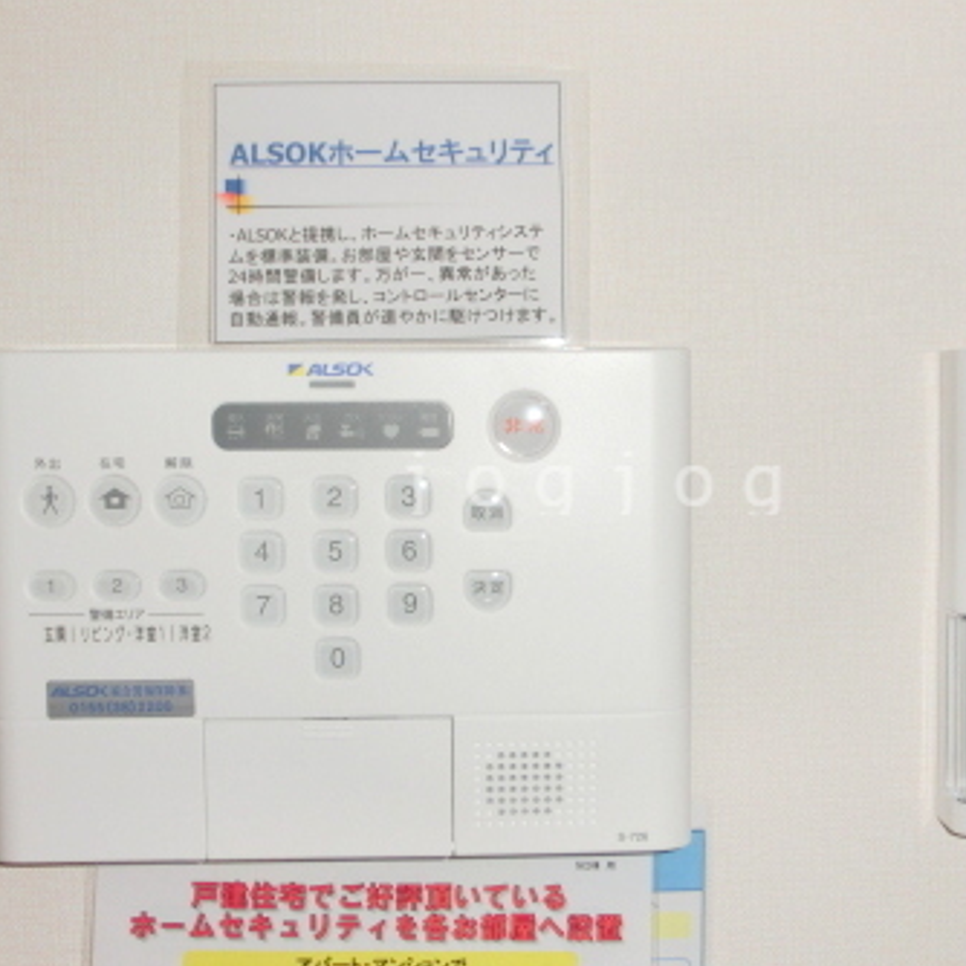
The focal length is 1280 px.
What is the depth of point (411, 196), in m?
0.47
